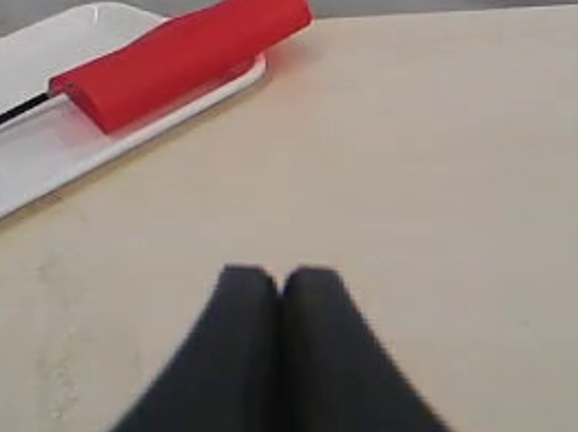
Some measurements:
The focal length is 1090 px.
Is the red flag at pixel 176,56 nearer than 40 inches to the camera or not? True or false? true
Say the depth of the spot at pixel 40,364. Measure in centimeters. 44.5 centimeters
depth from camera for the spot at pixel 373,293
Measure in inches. 17.9 inches
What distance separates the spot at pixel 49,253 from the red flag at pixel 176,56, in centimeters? 15.1 centimeters
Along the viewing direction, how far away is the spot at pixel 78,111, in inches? 24.5 inches
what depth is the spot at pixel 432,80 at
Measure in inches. 23.7 inches
